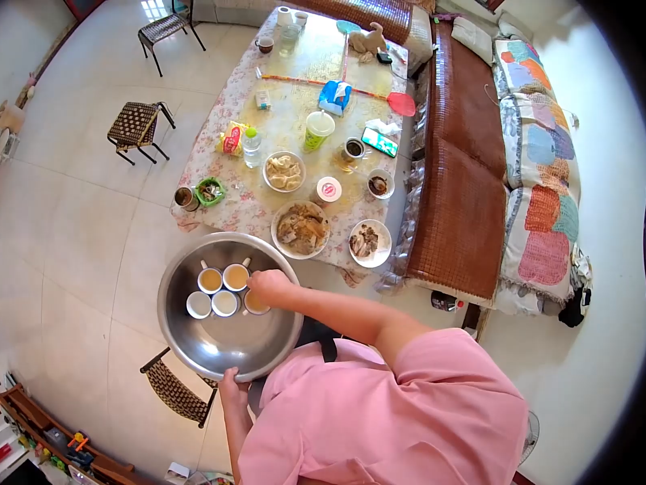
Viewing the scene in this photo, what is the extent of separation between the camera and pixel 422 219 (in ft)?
3.89

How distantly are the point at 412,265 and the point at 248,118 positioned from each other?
0.99m

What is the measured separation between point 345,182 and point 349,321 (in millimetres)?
647

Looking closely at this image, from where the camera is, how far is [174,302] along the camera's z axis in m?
0.53

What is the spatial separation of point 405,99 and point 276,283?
3.548 feet

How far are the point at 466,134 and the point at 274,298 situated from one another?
4.895 feet

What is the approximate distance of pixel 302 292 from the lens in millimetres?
467

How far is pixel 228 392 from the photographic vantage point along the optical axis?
0.45 meters

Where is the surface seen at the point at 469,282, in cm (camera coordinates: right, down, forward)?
(81.5, 21.2, 118.0)

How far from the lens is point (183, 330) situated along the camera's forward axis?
540mm

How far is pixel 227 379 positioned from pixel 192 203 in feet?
1.87

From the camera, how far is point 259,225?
0.86m

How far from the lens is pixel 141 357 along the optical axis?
1065 millimetres

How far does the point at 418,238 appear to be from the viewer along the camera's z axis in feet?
3.90

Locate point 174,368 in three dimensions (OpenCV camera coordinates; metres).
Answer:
(-1.506, 1.355, 2.021)

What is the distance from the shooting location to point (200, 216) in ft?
2.67

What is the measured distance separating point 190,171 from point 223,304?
0.52m

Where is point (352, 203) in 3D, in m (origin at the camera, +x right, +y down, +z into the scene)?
(0.117, -0.147, 0.948)
